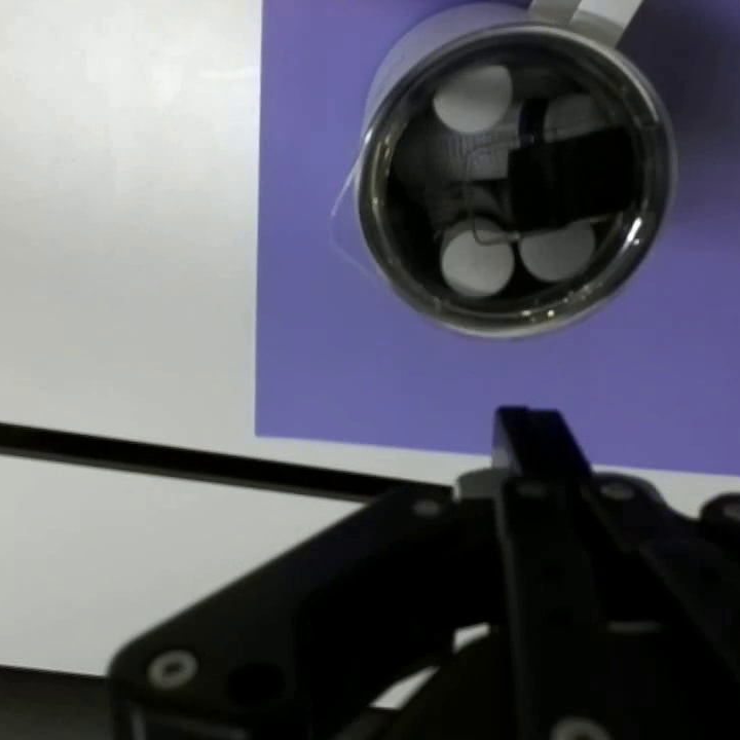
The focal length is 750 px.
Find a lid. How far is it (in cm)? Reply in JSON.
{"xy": [434, 169], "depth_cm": 21.0}
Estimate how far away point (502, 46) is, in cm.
18.8
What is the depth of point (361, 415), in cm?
35.4
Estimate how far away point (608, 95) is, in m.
0.196
